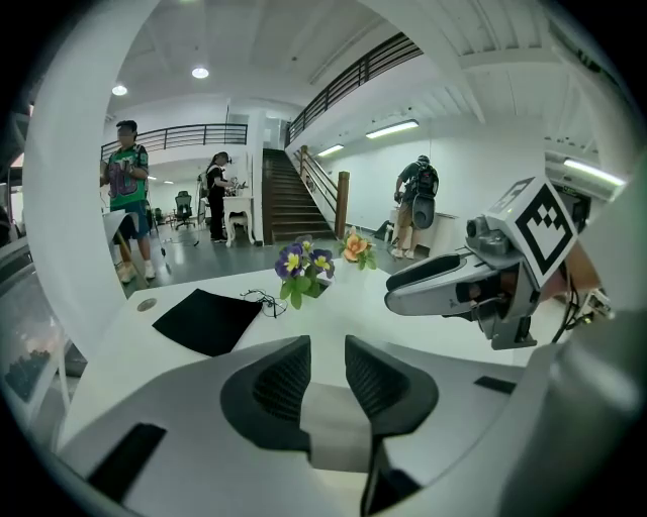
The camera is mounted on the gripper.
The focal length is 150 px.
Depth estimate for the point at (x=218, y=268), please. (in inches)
61.3
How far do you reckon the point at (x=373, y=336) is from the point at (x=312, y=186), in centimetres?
394.5
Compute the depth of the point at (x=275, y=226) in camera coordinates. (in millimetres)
2582
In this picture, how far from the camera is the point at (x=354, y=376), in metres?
0.095
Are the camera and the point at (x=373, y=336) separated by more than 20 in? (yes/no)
No.
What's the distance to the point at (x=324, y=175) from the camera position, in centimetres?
303.8
